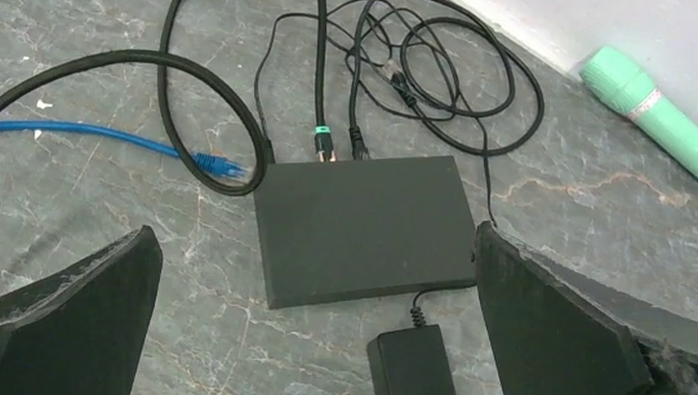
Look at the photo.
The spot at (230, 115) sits 439 millimeters from the camera.
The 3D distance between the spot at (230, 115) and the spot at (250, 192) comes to 71 millimeters.
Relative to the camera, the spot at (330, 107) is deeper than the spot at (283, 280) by 102 millimeters.
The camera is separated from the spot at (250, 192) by 413 millimeters.
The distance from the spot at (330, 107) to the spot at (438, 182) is 111 millimeters.
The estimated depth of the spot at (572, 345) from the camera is 95 millimeters.
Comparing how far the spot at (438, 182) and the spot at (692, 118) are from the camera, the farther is the spot at (692, 118).
